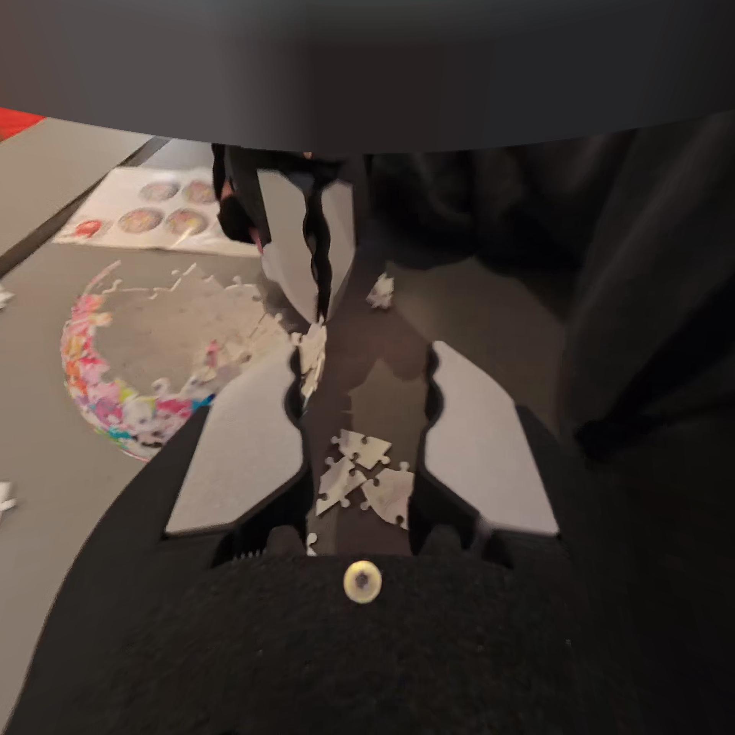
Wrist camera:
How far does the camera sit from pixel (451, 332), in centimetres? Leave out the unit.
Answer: 29.9
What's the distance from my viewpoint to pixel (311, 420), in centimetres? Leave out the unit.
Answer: 24.3
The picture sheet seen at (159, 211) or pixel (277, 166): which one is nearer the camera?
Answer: pixel (277, 166)
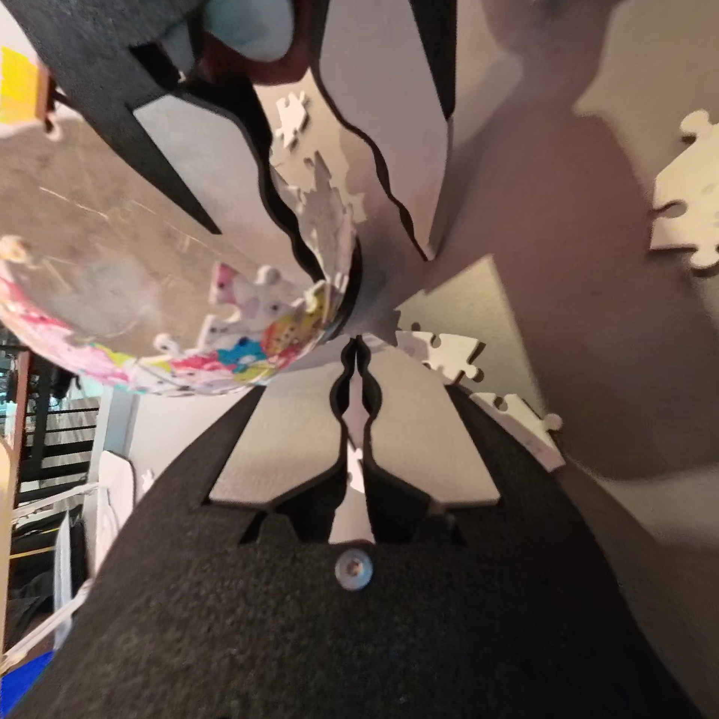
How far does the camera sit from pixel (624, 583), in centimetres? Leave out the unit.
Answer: 9.5
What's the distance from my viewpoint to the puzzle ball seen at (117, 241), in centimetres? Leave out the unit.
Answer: 14.2
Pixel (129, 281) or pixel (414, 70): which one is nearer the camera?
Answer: pixel (414, 70)
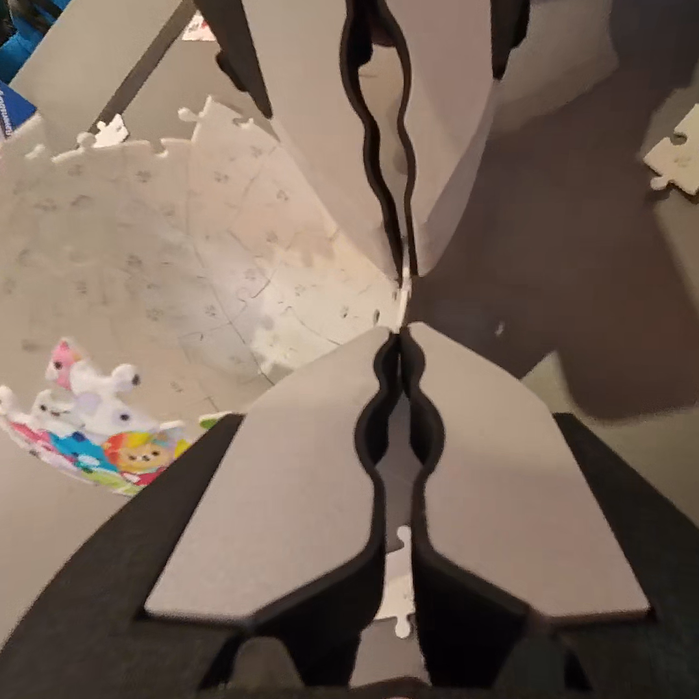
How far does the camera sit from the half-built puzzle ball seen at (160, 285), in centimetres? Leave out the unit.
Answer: 21.6
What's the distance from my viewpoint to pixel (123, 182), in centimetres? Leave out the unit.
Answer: 20.0
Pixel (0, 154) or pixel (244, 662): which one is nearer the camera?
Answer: pixel (244, 662)
